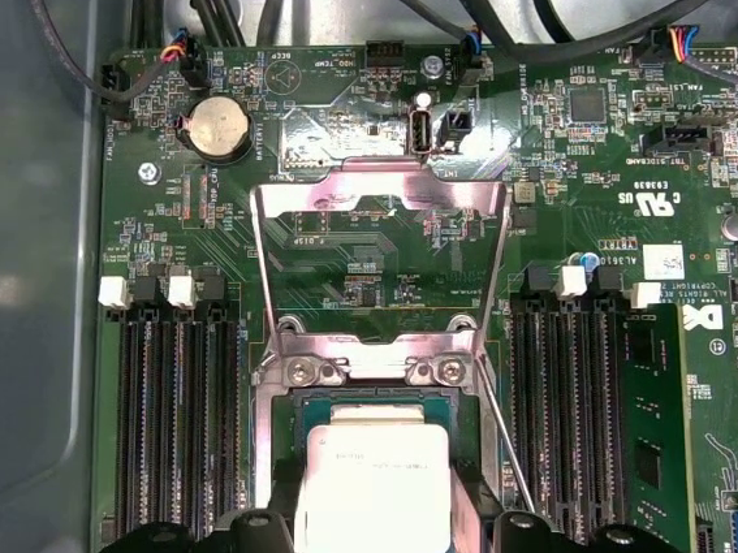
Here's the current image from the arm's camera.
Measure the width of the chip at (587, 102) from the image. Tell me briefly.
About 11 millimeters.
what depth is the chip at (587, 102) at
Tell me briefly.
The depth is 172 millimeters.
